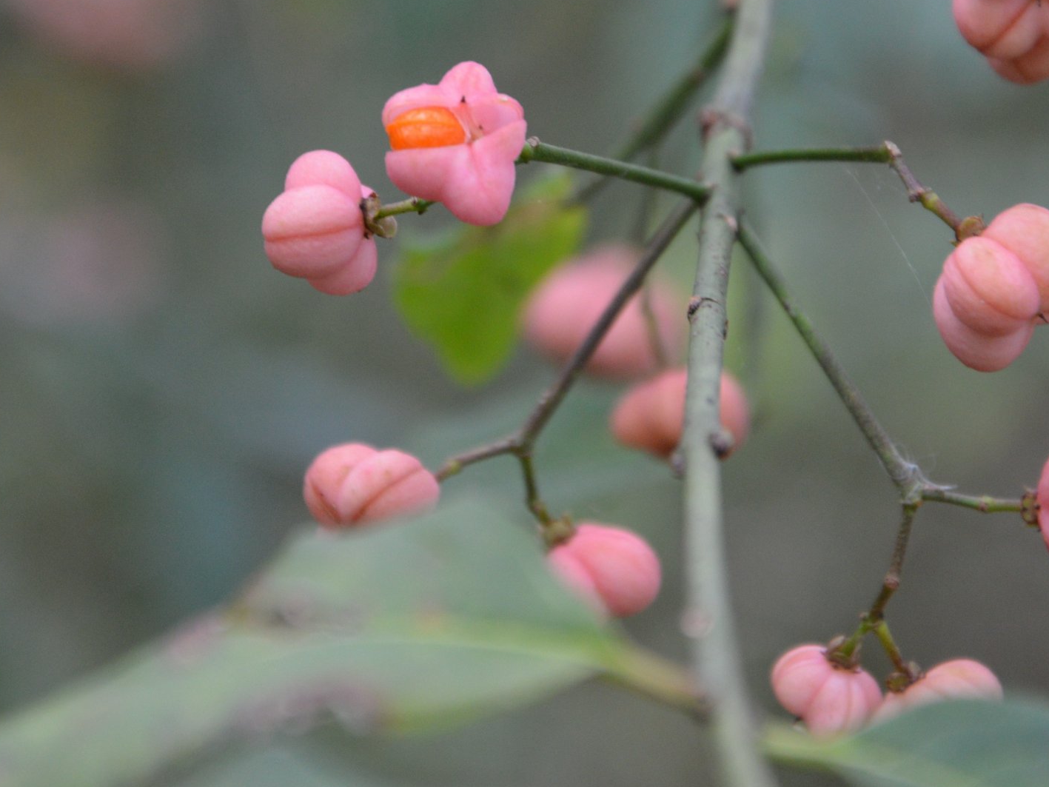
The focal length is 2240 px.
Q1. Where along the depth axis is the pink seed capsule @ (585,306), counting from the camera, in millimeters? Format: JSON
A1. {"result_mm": 210}

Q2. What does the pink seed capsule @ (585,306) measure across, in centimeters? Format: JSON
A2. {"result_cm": 1.2}

